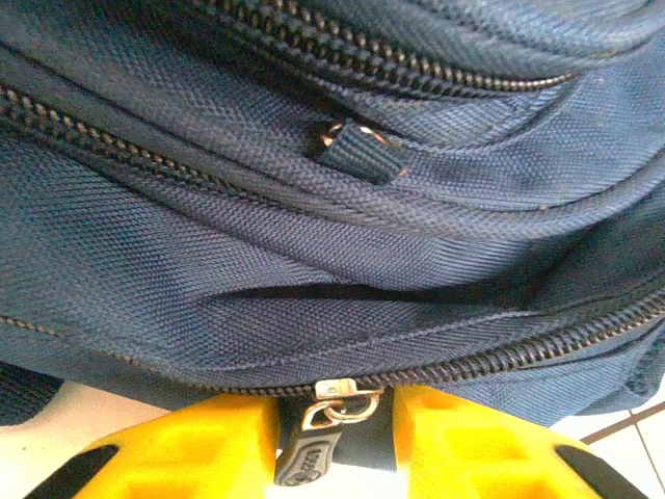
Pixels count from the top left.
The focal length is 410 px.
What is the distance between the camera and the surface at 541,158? 0.071 metres
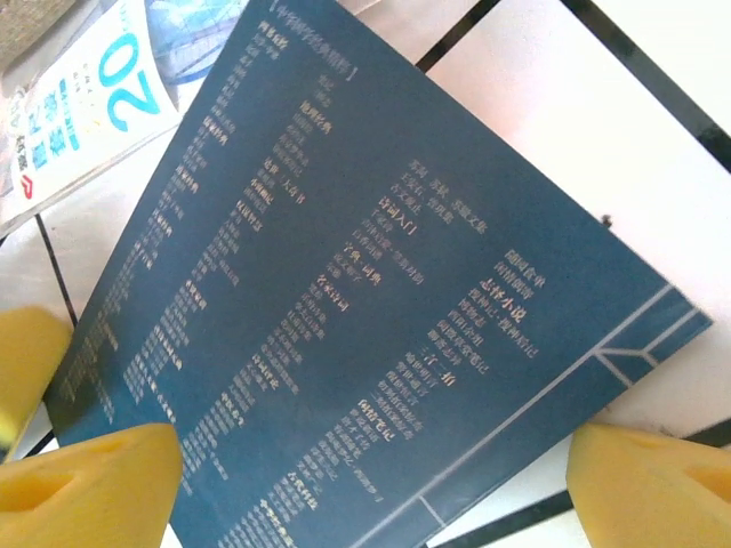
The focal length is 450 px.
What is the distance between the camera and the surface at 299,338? 0.114 metres
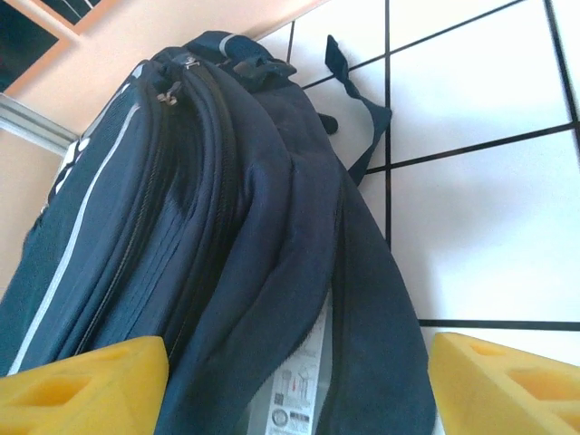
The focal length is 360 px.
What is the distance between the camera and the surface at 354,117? 0.269 metres
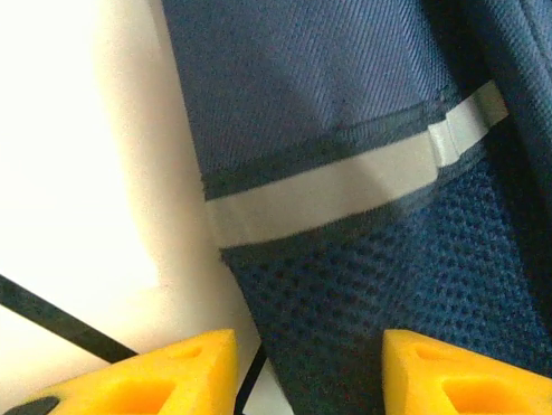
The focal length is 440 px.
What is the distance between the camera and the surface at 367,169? 0.082 metres
